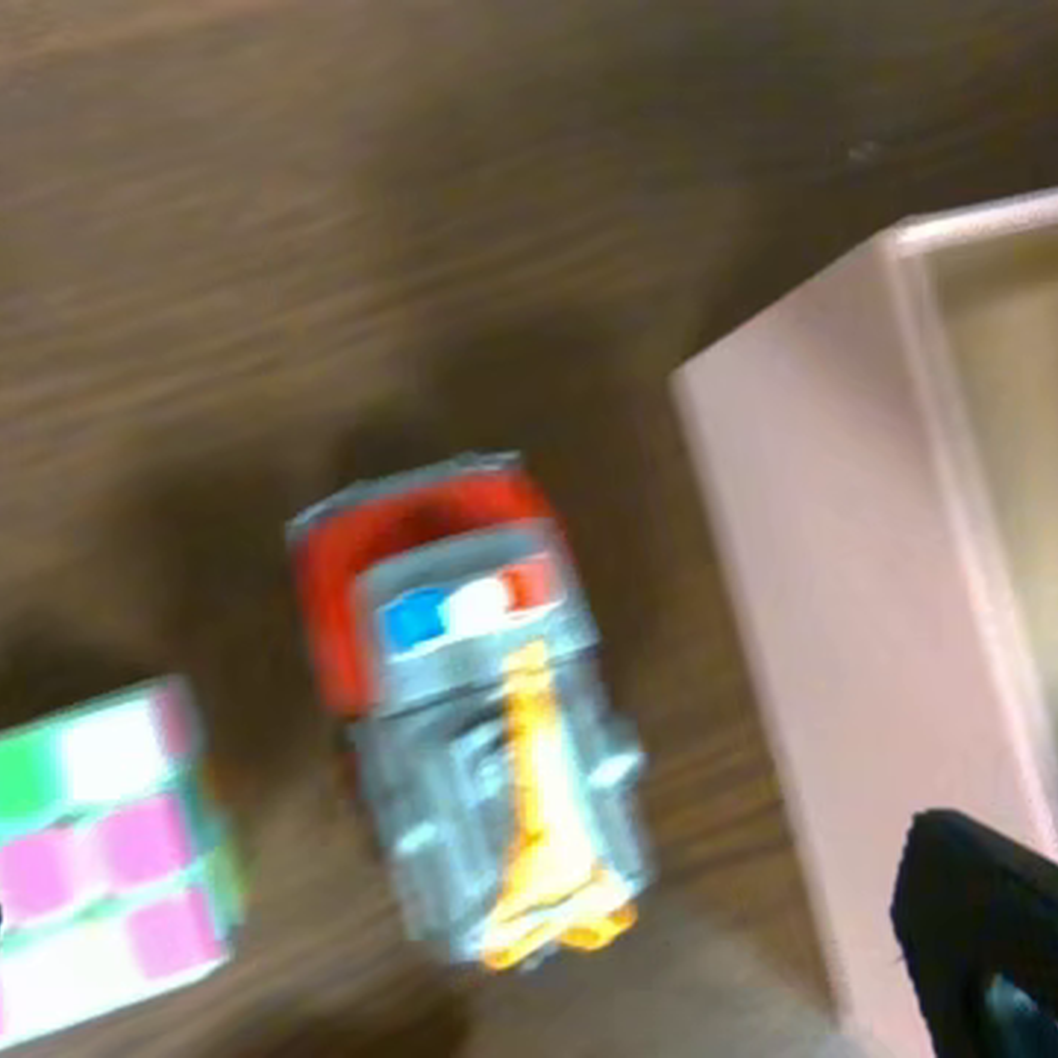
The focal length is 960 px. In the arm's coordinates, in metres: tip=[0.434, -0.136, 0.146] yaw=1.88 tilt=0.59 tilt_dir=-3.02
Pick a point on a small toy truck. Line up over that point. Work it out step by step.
Small toy truck: at (498, 762)
Spot straight below the gripper: (391, 762)
Gap right in the image ≈ 0.020 m
Gap up in the image ≈ 0.000 m
Image right, in the arm's axes = (cos(yaw), sin(yaw)) = (cos(1.88), sin(1.88)) = (-0.304, 0.953)
Image up, in the arm's axes = (-sin(yaw), cos(yaw)) = (-0.953, -0.304)
Move = gap right * image right + gap up * image up = 0.020 * (-0.304, 0.953) + 0.000 * (-0.953, -0.304) = (-0.006, 0.019) m
Goal = tip + move = (0.434, -0.136) + (-0.006, 0.019) = (0.428, -0.117) m
Distance to move = sqrt((-0.006)^2 + 0.019^2) = 0.01992 m
Already lined up (within 0.02 m)? 0.01992 < 0.02, so yes
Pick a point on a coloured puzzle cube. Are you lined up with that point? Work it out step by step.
Coloured puzzle cube: at (74, 792)
Spot straight below the gripper: (391, 762)
Gap right in the image ≈ -0.061 m
Gap up in the image ≈ -0.007 m
Image right, in the arm's axes = (cos(yaw), sin(yaw)) = (cos(1.88), sin(1.88)) = (-0.304, 0.953)
Image up, in the arm's axes = (-sin(yaw), cos(yaw)) = (-0.953, -0.304)
Move = gap right * image right + gap up * image up = -0.061 * (-0.304, 0.953) + (-0.007) * (-0.953, -0.304) = (0.025, -0.056) m
Goal = tip + move = (0.434, -0.136) + (0.025, -0.056) = (0.459, -0.192) m
Distance to move = sqrt(0.025^2 + (-0.056)^2) = 0.061 m
Lined up (within 0.02 m)? 0.061 >= 0.02, so no
